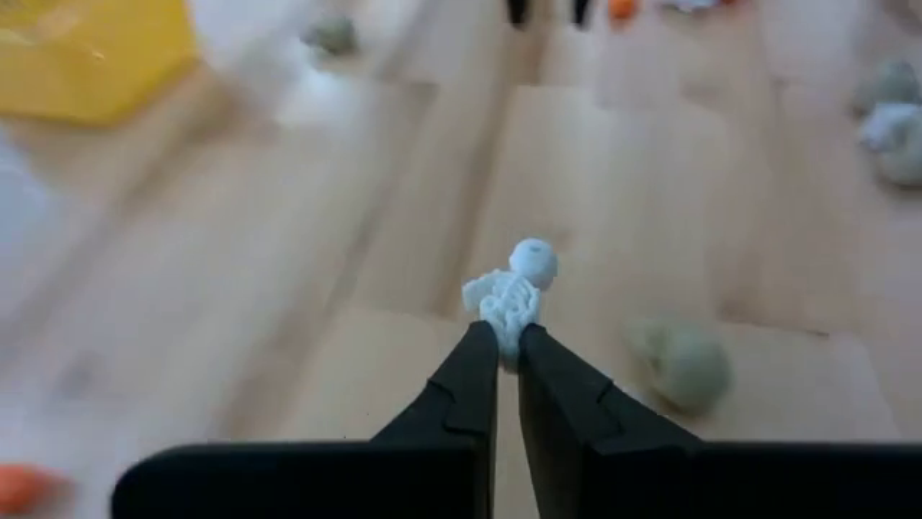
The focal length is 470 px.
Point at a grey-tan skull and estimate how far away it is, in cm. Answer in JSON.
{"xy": [677, 364], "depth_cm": 12.9}
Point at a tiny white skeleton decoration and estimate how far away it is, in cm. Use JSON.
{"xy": [512, 289], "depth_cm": 11.1}
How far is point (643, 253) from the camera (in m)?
0.175
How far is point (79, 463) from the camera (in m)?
0.142
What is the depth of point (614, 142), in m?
0.219
